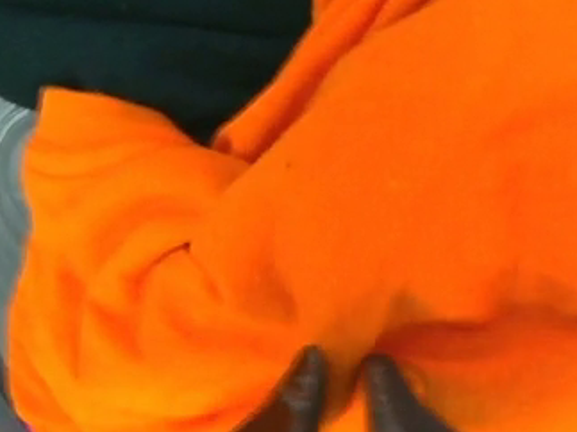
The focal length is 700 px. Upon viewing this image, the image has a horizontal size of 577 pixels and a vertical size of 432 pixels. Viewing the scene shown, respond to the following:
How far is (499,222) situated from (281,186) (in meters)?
0.044

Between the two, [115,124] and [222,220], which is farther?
[115,124]

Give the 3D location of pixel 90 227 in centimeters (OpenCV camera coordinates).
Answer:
(-4.6, 0.3, 16.8)

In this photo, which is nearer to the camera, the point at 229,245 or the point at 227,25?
the point at 229,245

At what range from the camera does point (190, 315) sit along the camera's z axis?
0.150m

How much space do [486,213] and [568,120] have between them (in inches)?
0.96

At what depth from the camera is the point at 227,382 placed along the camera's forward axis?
148 millimetres

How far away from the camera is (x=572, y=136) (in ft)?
0.446

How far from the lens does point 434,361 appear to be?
140mm

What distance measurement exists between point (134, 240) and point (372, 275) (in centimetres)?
5.5

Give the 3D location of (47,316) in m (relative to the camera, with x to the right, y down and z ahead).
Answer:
(-0.058, 0.025, 0.176)

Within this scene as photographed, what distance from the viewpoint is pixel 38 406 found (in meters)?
0.187

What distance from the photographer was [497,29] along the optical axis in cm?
13.7

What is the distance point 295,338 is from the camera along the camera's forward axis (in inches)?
5.53

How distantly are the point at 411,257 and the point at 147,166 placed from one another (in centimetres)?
6.4

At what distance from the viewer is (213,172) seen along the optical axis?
6.13 inches

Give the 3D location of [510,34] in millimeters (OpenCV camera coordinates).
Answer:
(43, -35, 136)

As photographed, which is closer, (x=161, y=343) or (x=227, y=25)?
(x=161, y=343)

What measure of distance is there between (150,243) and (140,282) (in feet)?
0.033

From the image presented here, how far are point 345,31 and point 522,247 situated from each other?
61 millimetres

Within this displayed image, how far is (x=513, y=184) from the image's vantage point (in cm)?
13.7
